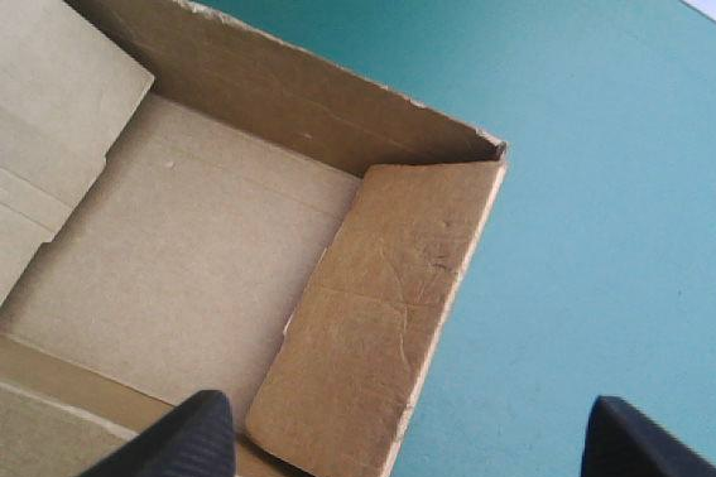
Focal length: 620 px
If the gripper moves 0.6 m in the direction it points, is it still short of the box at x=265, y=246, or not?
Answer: No
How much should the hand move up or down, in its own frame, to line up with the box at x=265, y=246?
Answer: Down 0.051 m
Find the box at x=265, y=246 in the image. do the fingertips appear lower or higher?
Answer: Lower
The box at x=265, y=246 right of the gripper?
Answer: No
